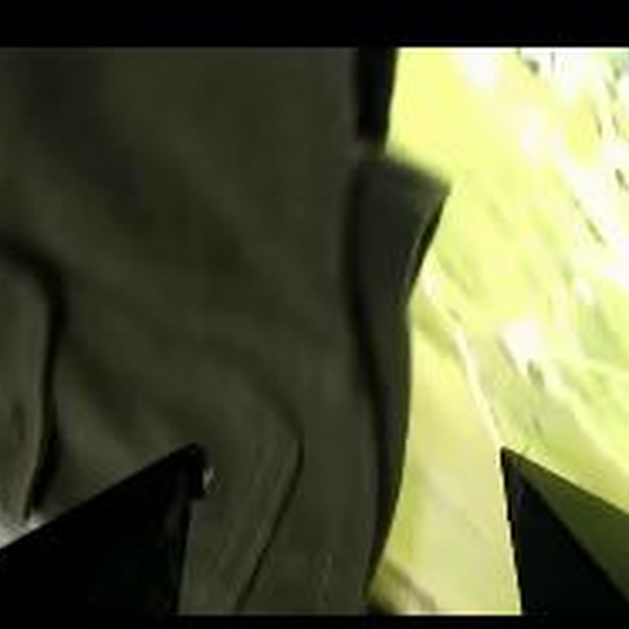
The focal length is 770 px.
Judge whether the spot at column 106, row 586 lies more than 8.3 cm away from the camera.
yes
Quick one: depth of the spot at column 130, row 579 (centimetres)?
12.3 cm
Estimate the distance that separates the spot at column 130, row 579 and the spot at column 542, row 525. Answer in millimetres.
73 mm
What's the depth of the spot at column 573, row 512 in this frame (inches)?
5.2 in
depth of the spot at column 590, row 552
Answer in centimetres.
12.0 cm
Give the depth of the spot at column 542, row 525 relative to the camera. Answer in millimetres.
139 mm
